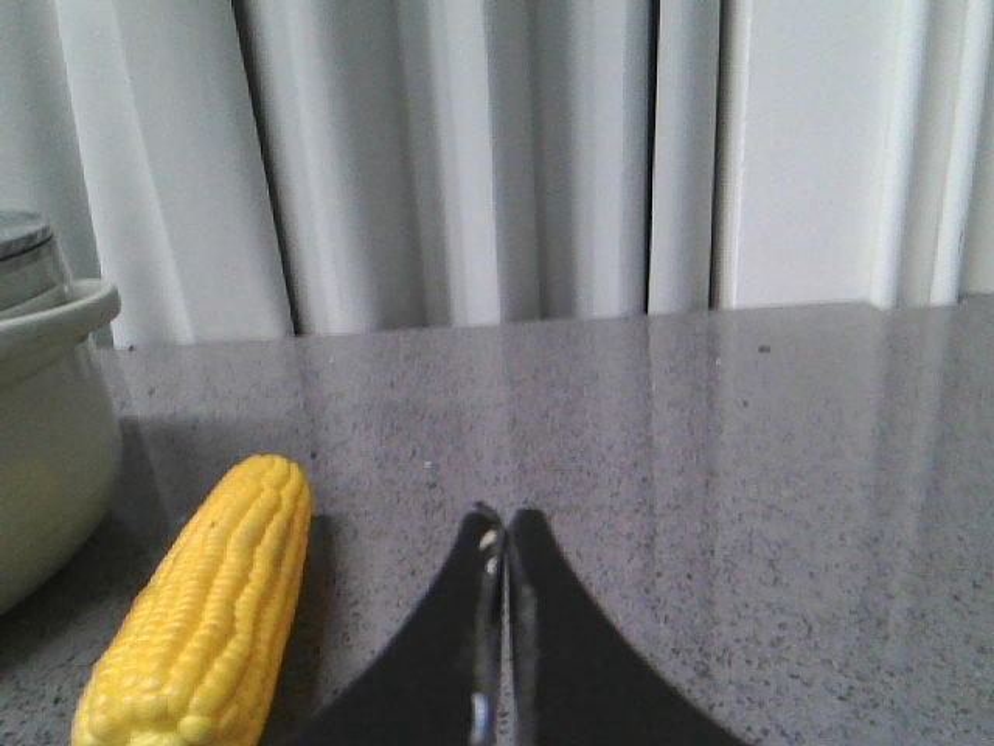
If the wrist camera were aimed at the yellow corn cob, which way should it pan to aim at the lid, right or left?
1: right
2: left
2

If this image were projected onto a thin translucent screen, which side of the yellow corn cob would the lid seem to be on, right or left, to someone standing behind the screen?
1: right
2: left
1

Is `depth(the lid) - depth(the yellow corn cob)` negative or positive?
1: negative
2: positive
2

